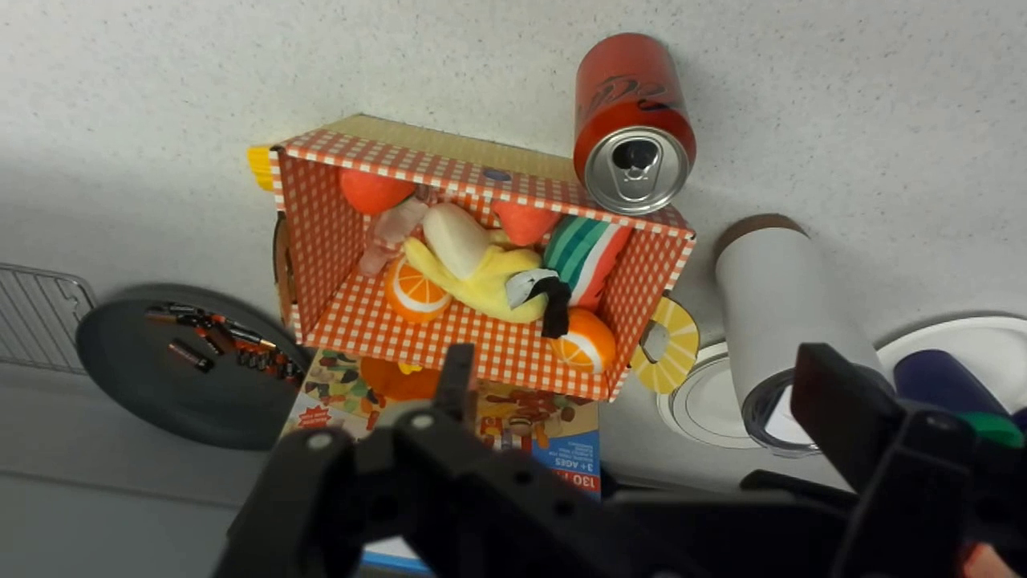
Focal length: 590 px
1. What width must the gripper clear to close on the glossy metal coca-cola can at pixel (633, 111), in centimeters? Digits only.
6.0
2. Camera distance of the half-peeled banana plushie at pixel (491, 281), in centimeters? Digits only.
45.0
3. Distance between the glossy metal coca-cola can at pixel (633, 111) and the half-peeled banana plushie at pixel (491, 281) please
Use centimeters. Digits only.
19.5
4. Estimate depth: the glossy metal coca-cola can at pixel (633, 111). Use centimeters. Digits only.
28.9
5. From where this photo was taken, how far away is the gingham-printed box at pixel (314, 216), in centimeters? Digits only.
41.1
